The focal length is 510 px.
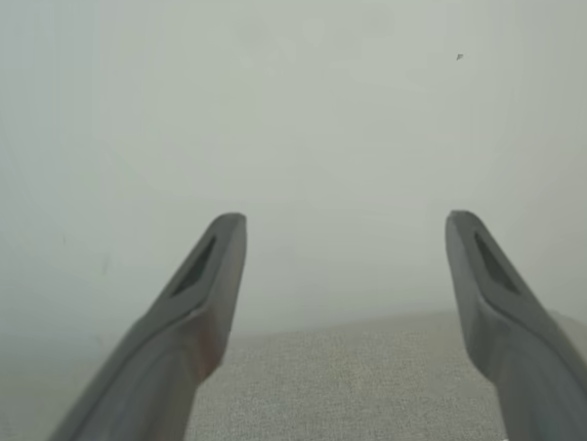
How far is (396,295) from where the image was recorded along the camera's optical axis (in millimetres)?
564

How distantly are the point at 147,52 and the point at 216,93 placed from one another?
69mm

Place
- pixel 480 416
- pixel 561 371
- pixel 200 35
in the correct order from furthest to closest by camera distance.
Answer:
pixel 200 35 > pixel 480 416 > pixel 561 371

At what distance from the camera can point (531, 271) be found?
551 mm

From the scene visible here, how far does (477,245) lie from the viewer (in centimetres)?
9.3

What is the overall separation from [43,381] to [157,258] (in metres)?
0.173

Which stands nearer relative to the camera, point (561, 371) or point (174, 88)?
point (561, 371)

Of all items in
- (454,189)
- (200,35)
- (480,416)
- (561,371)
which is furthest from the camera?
(454,189)

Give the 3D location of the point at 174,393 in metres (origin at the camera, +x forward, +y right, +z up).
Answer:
(0.076, -0.016, -0.024)

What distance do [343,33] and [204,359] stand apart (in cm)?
41.2

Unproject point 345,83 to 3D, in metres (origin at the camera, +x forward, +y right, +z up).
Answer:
(0.464, 0.049, 0.129)

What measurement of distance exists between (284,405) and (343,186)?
0.230 m

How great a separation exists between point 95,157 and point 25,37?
11.8 cm

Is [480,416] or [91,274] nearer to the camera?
[480,416]

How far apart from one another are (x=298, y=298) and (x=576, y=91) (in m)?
0.362

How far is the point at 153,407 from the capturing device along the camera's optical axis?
72mm

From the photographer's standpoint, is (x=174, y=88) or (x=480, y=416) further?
(x=174, y=88)

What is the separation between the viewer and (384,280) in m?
0.556

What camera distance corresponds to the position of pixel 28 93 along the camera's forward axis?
0.472m

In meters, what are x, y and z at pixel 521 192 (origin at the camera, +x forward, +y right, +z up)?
(0.510, 0.241, 0.029)

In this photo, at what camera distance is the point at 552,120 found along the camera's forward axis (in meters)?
0.475

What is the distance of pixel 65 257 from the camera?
54.5 centimetres

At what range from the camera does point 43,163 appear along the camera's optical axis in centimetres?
50.1
